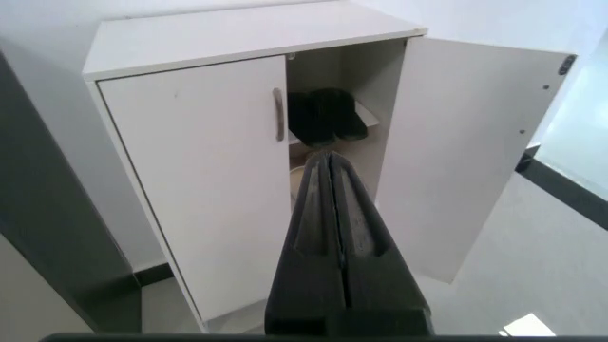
Query: State how much farther from the camera the black slippers at (327, 108) is than the cabinet at (228, 38).
a) 0.228 meters
b) 0.376 meters
Result: a
Query: State how much farther from the camera the spot at pixel (151, 290) is than the spot at pixel (484, 169).
a) 0.207 meters
b) 0.328 meters
Result: b
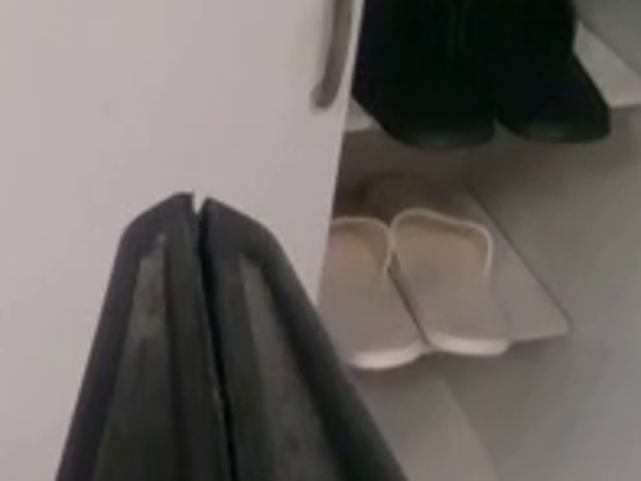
Query: State how much farther from the camera the spot at pixel (408, 375) is than the shut door at (115, 105).
a) 0.544 meters
b) 1.155 meters
Result: a
Query: State how much farther from the camera the spot at pixel (639, 69) is than the spot at pixel (102, 131).
a) 0.216 meters
b) 0.128 meters
c) 0.046 meters
d) 0.076 meters
Result: a
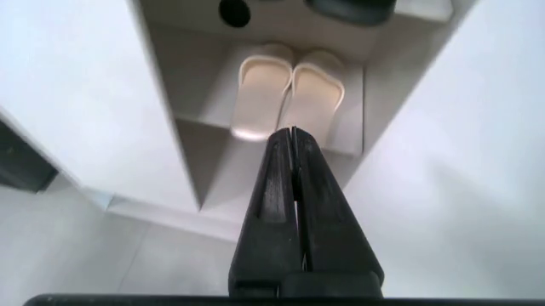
Query: State how much farther from the camera the spot at pixel (347, 42) is than the spot at pixel (14, 85).
a) 1.748 meters
b) 0.172 meters
c) 0.372 meters
d) 0.807 meters
Result: b
Query: State how much farther from the camera the spot at pixel (230, 201) is than the spot at pixel (218, 75).
a) 0.129 meters
b) 0.085 meters
c) 0.196 meters
Result: a
